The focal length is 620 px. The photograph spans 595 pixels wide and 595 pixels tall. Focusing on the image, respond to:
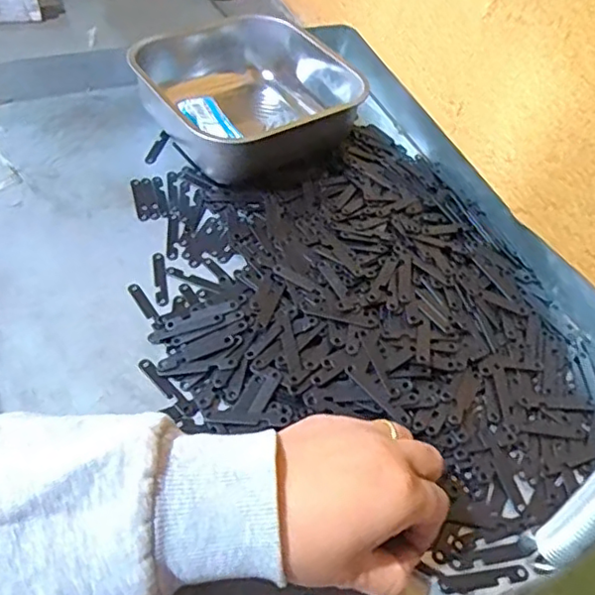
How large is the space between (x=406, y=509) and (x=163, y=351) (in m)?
0.195

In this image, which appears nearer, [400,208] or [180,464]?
[180,464]

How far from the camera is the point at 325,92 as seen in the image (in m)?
0.600

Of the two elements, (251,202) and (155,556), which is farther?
(251,202)

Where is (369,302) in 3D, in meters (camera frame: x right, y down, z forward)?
(0.050, 0.004, 0.437)

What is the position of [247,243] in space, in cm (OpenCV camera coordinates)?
(-3.9, -4.2, 48.3)

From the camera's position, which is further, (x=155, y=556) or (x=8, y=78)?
(x=8, y=78)

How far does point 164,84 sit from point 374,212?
0.808 feet

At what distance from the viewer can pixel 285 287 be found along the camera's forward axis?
44.7 cm

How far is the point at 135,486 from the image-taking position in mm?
265

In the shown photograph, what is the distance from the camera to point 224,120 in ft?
1.871

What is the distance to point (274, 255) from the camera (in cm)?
46.6

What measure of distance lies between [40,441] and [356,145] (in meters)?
0.408

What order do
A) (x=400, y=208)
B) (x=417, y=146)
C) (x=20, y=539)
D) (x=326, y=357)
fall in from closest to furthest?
(x=20, y=539) → (x=326, y=357) → (x=400, y=208) → (x=417, y=146)

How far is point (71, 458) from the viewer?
0.894 feet

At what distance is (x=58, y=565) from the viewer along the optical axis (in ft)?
0.856

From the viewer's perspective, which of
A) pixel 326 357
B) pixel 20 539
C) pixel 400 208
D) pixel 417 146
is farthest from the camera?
pixel 417 146

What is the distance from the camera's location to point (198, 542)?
27.0 cm

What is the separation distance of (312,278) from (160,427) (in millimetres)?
190

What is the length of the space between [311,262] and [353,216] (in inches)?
2.59

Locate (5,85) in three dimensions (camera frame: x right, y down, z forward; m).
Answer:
(-0.271, -0.197, 0.553)

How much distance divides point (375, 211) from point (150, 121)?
23.0 centimetres

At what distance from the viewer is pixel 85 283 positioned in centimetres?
44.1
